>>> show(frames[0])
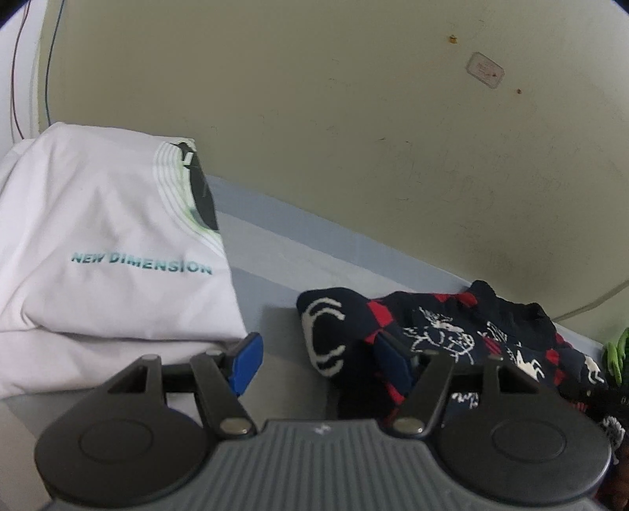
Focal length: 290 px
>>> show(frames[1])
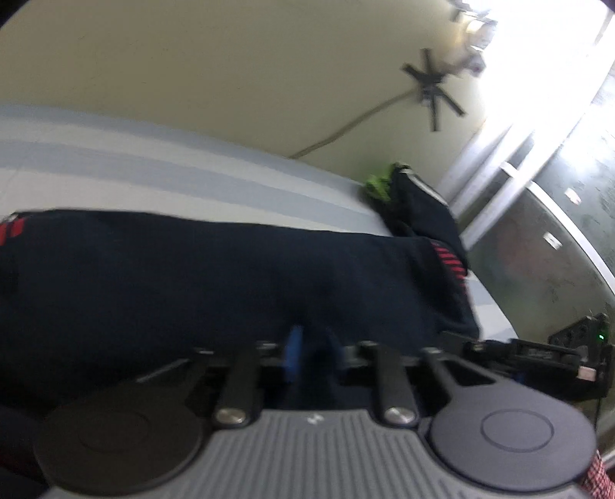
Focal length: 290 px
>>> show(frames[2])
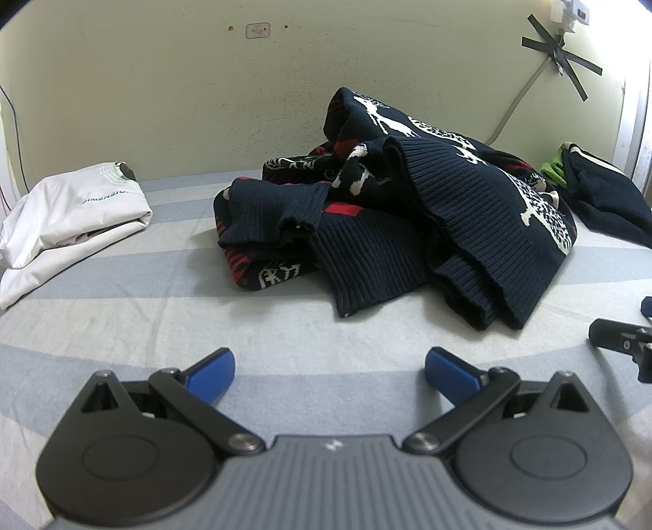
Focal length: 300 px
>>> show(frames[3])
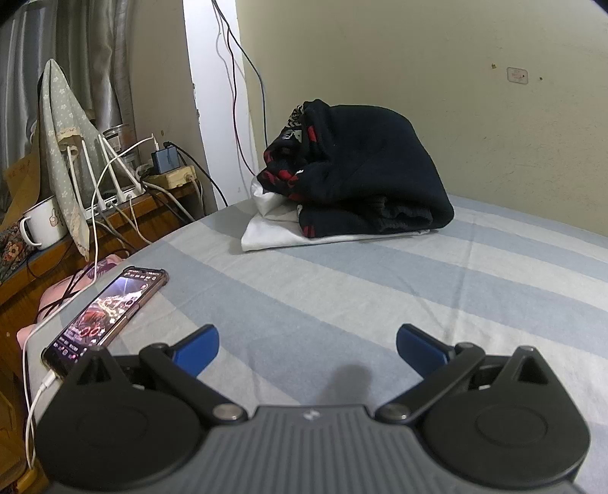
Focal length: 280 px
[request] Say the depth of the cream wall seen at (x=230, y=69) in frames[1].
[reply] 34.2 centimeters
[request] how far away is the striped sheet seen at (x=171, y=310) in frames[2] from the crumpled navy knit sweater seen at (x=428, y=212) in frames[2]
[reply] 19.6 centimeters
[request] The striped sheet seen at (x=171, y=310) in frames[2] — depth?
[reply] 19.8 centimeters
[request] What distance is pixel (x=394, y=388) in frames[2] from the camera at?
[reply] 15.3 centimeters
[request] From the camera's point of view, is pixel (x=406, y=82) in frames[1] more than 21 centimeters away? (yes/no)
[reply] Yes
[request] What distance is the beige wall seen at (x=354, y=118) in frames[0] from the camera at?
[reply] 25.2 centimeters
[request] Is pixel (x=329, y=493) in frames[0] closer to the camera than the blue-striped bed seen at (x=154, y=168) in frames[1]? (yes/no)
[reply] Yes
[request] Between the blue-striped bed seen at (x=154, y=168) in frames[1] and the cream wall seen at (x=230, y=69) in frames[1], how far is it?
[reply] 19.4 centimeters
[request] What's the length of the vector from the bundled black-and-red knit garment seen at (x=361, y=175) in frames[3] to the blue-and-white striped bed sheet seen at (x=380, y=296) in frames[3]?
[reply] 15.0 centimeters
